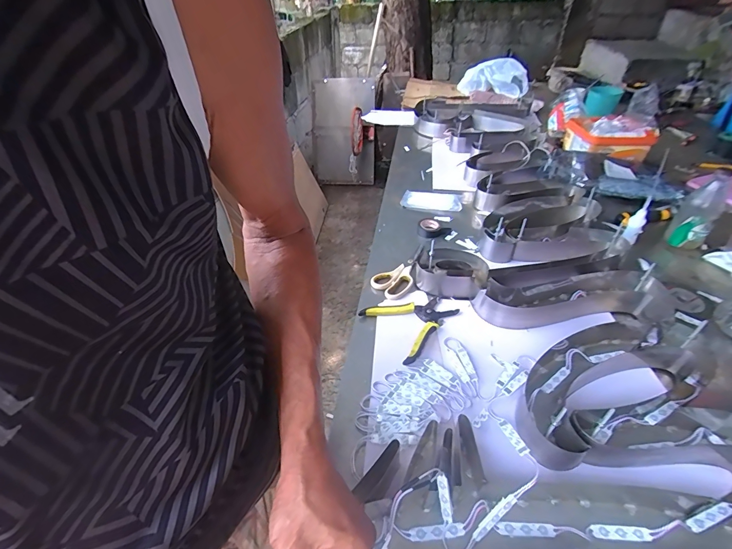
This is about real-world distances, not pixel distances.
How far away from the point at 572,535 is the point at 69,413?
1.520ft

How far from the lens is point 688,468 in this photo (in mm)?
438

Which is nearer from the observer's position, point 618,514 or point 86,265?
point 86,265

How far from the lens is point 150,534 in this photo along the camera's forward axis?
23.0 cm

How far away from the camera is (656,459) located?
1.394 feet

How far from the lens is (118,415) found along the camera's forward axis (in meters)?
0.214

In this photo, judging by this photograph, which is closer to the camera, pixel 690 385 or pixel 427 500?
pixel 427 500

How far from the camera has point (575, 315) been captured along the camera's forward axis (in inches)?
24.03

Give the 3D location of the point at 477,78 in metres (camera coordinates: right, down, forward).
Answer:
(0.547, -0.967, 1.772)

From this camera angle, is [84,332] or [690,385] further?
[690,385]

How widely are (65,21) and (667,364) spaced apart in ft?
2.414

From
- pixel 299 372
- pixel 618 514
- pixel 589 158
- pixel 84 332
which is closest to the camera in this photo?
pixel 84 332

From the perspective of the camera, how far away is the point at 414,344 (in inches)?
22.90

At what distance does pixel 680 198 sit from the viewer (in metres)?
0.927

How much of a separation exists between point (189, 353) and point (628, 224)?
3.059 ft

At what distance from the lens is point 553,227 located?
2.595ft

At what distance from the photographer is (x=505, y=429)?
455 mm

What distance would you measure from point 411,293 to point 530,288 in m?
0.223

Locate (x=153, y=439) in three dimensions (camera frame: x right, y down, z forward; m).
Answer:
(-0.132, 0.103, 0.224)

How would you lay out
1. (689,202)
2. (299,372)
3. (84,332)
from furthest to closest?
(689,202) → (299,372) → (84,332)

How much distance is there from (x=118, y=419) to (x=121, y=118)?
0.170 metres

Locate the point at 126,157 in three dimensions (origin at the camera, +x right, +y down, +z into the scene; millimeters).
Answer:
(-111, -54, 166)

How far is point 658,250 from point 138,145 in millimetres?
995
